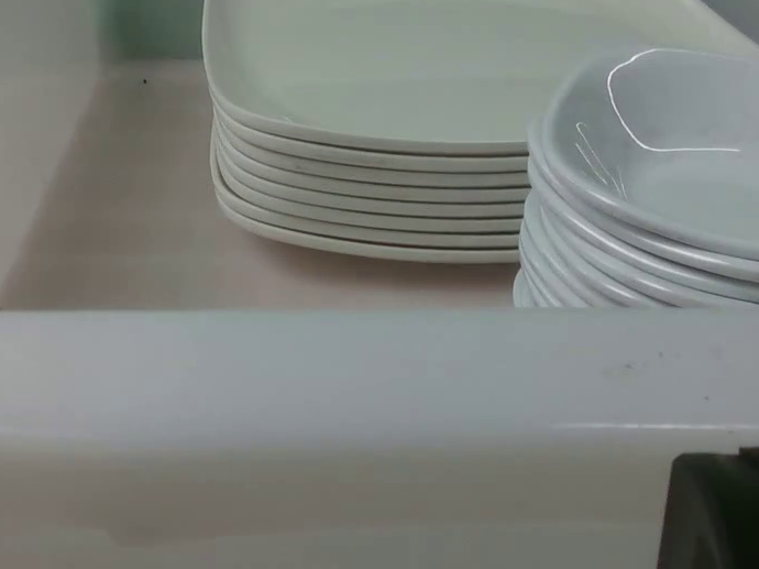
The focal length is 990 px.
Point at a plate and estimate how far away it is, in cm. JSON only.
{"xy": [387, 50], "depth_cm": 51.5}
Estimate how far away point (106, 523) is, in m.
0.14
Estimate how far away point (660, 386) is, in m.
0.14
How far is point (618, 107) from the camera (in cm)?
34.0
